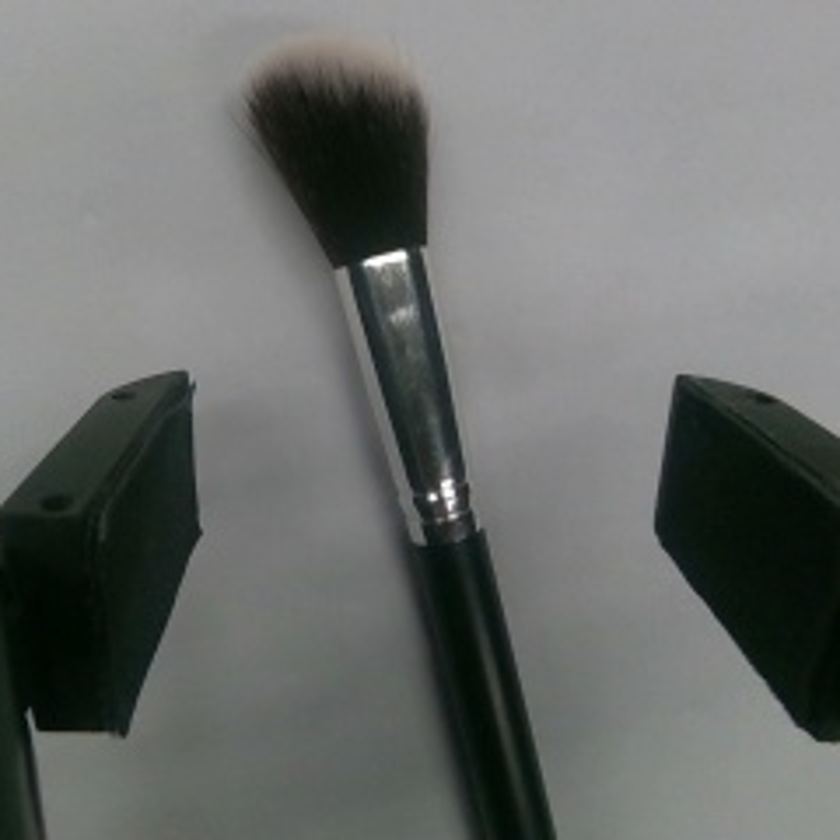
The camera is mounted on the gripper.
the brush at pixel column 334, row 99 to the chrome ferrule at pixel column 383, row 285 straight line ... 28 millimetres
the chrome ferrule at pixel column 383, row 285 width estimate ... 13 millimetres
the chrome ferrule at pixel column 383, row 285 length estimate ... 47 millimetres
